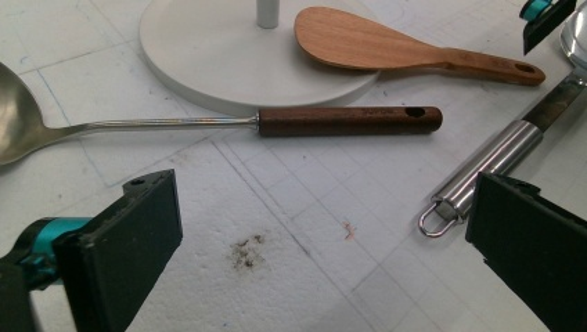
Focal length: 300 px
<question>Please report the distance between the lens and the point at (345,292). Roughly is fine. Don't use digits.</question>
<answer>one hundred forty-seven millimetres</answer>
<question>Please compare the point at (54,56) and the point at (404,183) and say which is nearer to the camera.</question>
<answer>the point at (404,183)</answer>
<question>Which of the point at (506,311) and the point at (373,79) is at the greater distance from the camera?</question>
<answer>the point at (373,79)</answer>
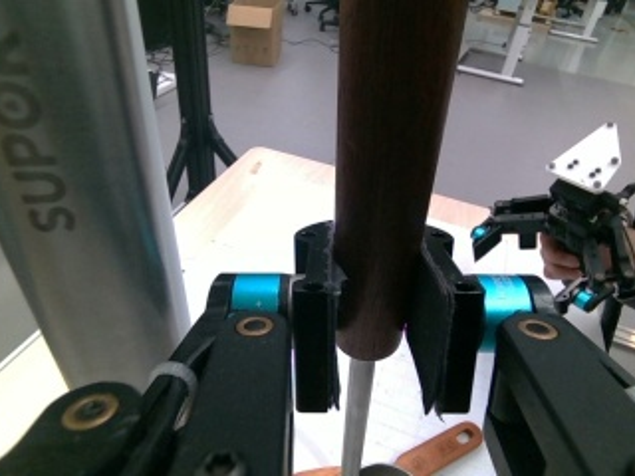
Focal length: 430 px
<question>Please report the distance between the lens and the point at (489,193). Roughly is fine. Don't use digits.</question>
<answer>one thousand eight hundred eighty-six millimetres</answer>
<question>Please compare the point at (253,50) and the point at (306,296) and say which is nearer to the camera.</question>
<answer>the point at (306,296)</answer>
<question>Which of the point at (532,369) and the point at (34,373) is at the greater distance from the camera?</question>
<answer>the point at (34,373)</answer>
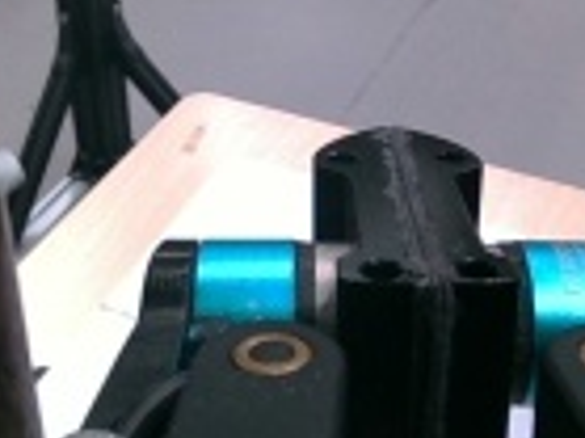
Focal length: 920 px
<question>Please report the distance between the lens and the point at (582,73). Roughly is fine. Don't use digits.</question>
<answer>two thousand fifty-three millimetres</answer>
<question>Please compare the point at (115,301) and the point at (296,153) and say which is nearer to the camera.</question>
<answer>the point at (115,301)</answer>
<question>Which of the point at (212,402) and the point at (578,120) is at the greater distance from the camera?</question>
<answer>the point at (578,120)</answer>
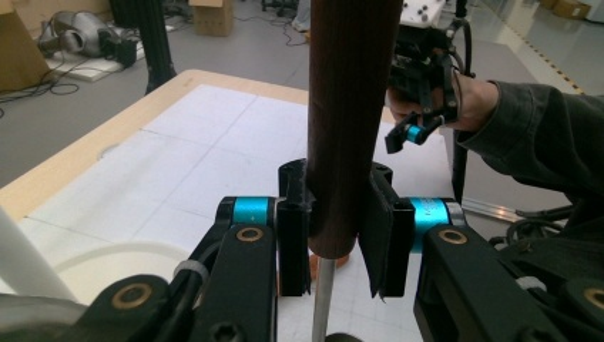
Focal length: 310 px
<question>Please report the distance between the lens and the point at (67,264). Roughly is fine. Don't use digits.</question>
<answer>three hundred millimetres</answer>
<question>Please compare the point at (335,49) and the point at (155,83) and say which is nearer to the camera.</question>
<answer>the point at (335,49)</answer>
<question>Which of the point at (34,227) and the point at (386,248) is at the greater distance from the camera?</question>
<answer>the point at (34,227)</answer>
